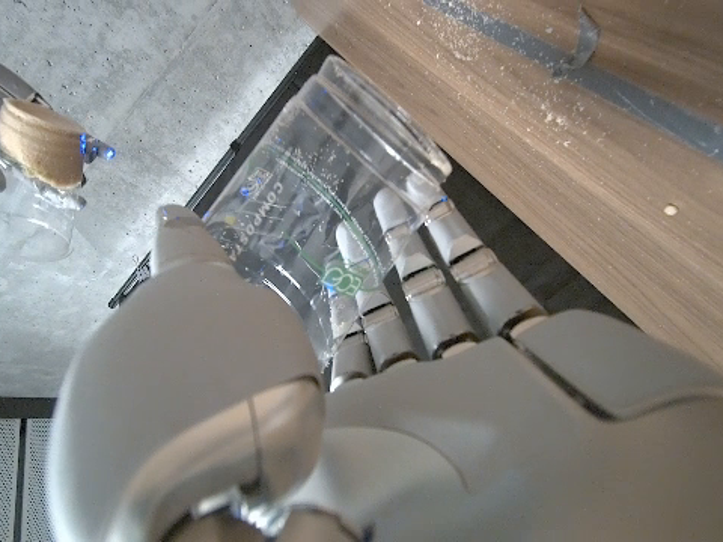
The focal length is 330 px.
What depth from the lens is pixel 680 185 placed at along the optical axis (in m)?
0.203

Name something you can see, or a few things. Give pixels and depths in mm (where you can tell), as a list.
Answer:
- sugar cup (32, 143): 288 mm
- empty cup (323, 197)

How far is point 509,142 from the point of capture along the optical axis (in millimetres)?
344

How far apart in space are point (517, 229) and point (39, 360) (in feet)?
5.002

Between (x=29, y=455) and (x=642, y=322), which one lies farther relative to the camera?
(x=29, y=455)

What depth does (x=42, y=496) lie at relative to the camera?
1.044m

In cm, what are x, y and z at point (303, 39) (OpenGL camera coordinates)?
(-15.4, 55.5, -88.4)

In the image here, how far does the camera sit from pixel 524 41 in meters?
0.230

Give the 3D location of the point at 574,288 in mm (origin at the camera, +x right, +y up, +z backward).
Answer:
(253, -19, -414)

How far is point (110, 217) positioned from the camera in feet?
3.049

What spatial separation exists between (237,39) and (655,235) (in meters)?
0.910

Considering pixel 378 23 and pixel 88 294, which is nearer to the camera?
pixel 378 23

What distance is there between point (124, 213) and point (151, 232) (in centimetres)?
9.7

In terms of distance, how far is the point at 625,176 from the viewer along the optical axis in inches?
9.29

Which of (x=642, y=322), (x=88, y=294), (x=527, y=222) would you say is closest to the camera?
(x=642, y=322)

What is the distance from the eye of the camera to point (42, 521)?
1006 millimetres

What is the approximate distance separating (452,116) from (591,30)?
250mm

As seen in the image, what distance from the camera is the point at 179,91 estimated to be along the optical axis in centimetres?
82.2
